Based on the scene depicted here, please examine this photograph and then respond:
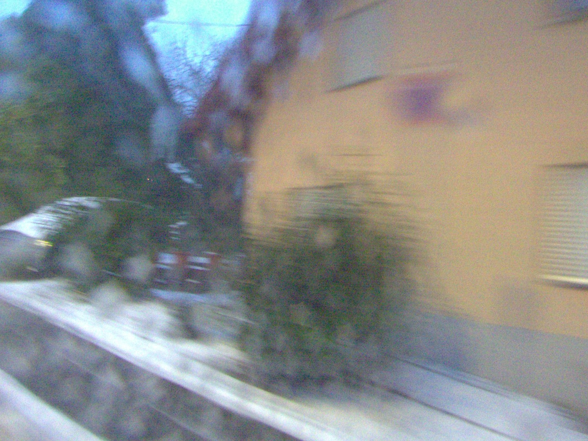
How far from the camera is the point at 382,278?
9.16 ft

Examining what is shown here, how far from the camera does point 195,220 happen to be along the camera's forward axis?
12.0 metres

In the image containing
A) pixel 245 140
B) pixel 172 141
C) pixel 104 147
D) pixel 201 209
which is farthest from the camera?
pixel 172 141

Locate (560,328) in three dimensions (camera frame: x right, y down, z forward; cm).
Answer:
(278, 109, 393)

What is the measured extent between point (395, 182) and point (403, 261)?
2359mm

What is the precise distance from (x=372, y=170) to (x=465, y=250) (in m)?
1.70

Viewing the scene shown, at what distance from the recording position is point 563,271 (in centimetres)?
401

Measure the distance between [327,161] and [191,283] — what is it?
4.68m

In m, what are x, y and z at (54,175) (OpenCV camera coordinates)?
(-6.49, -1.17, 9.49)

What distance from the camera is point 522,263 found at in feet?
13.8

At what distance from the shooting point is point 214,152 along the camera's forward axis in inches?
586

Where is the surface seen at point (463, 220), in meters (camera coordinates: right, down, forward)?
(2.10, 0.01, 4.64)

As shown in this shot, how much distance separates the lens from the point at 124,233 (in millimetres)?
5927

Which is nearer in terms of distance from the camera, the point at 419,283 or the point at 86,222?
the point at 419,283

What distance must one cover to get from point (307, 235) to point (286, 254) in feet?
1.40

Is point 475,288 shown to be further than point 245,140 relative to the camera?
No

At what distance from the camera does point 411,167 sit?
5.15m

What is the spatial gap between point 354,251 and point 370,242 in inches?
7.3

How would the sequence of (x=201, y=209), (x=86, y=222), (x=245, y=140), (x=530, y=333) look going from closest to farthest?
(x=530, y=333), (x=86, y=222), (x=245, y=140), (x=201, y=209)

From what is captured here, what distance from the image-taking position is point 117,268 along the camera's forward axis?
18.3 ft

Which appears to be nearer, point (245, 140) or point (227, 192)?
point (245, 140)

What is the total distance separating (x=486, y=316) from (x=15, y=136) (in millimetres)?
10443

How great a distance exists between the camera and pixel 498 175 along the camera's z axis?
4454 millimetres
